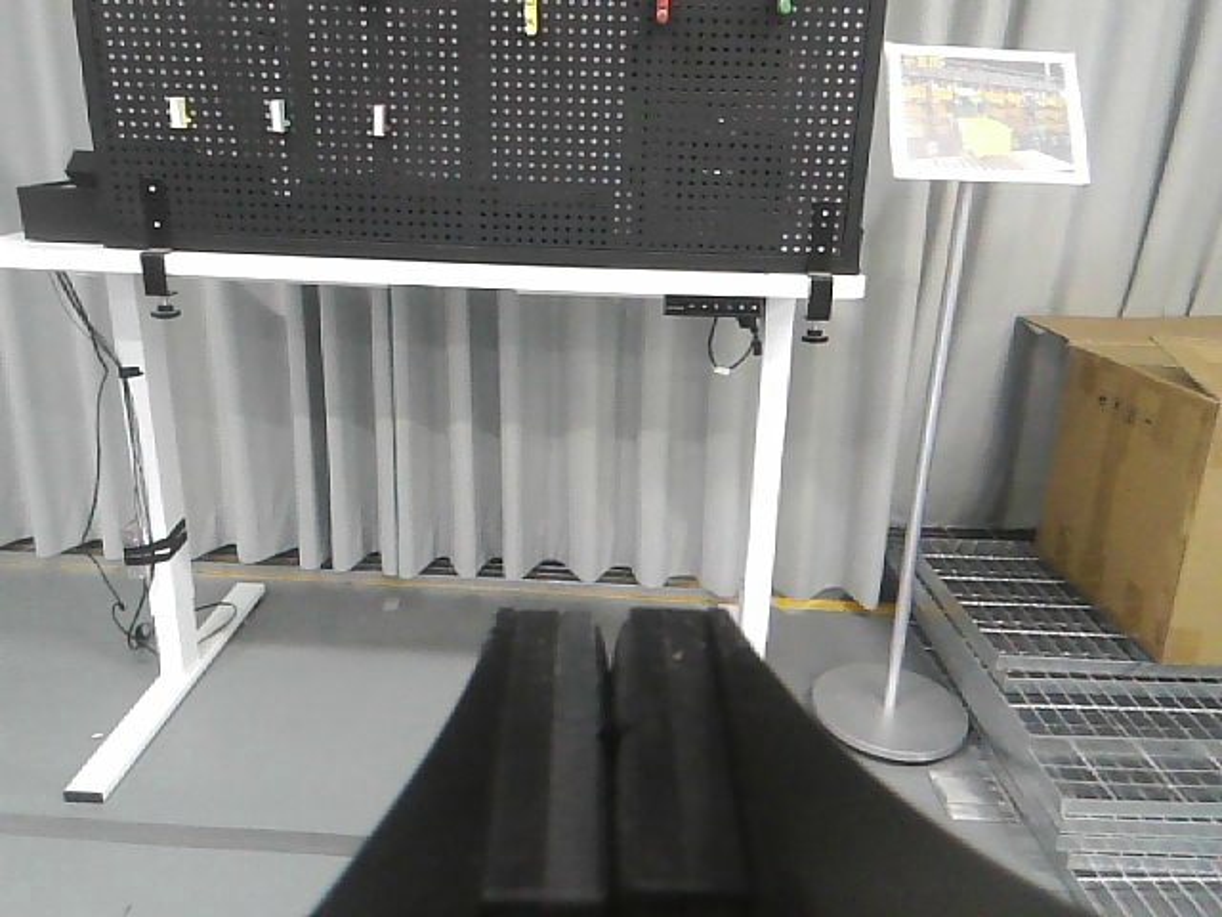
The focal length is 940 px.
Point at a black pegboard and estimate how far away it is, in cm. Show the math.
Pixel: (617, 138)
Edge pixels: (94, 135), (869, 135)
Size in the image = 869 - 94 = 775 px
Physical size ~ 98.4 cm
Distance from the camera = focal length * physical size / size in the image = 940 * 98.4 / 775 = 119.3 cm
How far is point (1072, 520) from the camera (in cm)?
181.6
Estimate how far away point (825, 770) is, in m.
0.082
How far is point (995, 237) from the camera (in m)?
2.019
